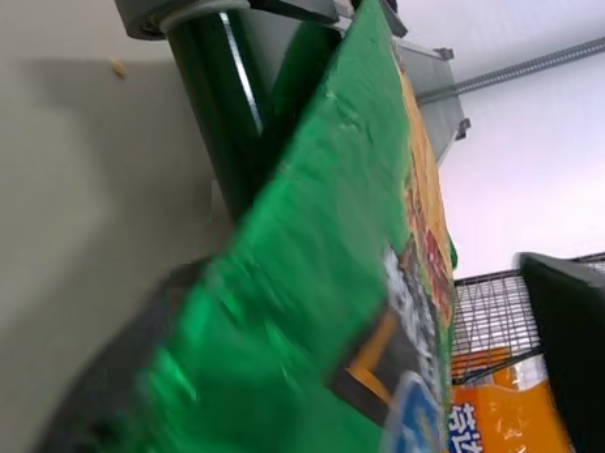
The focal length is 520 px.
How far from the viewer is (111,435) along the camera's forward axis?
6.3 cm

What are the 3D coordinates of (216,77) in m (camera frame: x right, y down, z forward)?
(-0.021, -0.037, 0.131)

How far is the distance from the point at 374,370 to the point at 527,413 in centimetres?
28.0

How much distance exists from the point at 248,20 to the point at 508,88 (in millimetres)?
818

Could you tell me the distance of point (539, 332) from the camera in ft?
0.307

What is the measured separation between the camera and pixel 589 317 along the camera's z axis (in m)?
0.078

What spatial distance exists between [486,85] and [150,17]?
0.831 meters

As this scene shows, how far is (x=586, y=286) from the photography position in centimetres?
8.1

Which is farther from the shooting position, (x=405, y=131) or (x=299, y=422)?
(x=405, y=131)

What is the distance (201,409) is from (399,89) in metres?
0.132

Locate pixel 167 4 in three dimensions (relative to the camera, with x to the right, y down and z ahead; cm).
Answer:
(-3.1, -5.1, 12.2)

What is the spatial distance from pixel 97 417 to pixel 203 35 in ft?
0.313

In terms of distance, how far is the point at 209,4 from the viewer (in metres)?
0.126

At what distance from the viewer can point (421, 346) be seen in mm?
119

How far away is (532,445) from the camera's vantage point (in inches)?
12.38

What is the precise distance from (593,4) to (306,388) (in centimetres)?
90.7

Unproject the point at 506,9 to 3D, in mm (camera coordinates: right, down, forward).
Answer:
(320, -342, 796)

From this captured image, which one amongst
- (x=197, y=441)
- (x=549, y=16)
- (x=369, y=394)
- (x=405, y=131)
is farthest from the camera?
(x=549, y=16)

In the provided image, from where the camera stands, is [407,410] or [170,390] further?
[407,410]

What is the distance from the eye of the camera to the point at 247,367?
0.252ft

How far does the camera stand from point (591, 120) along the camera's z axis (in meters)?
0.837

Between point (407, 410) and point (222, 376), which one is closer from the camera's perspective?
point (222, 376)

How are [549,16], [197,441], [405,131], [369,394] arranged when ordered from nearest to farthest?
[197,441], [369,394], [405,131], [549,16]
